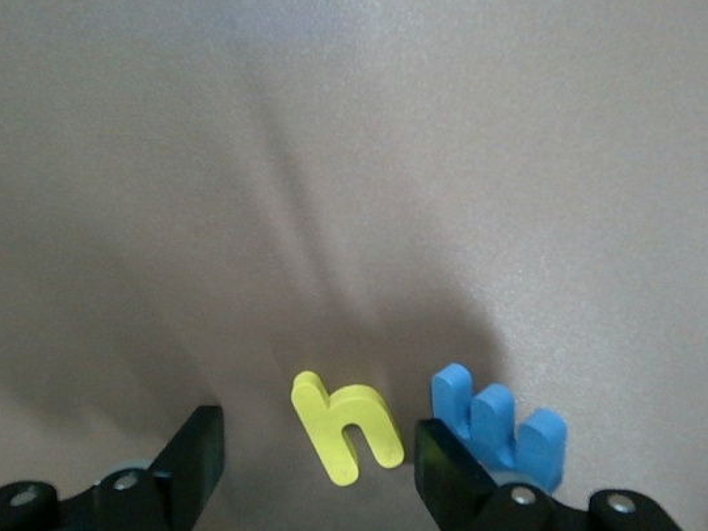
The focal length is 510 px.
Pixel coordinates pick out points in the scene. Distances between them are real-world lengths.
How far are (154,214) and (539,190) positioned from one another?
10.6cm

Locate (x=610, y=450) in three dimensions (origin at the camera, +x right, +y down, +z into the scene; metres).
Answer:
(0.077, 0.056, 0.153)

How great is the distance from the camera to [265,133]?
13.6cm

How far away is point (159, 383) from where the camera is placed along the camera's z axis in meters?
0.15

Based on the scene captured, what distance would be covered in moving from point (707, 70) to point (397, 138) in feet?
0.28

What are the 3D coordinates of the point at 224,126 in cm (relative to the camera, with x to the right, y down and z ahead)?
(-3.5, -3.7, 13.6)

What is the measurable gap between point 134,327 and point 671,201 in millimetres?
155

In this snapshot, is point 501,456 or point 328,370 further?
point 328,370

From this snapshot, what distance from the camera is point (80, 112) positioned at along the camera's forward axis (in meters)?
0.14

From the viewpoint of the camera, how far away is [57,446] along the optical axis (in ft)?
0.50

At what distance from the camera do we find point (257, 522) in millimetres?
158

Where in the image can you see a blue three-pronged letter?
[500, 428]

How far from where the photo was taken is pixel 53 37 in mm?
131

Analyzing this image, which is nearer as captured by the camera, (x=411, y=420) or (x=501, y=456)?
(x=501, y=456)

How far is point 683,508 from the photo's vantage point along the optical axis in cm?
15.6

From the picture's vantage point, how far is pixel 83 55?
132 millimetres
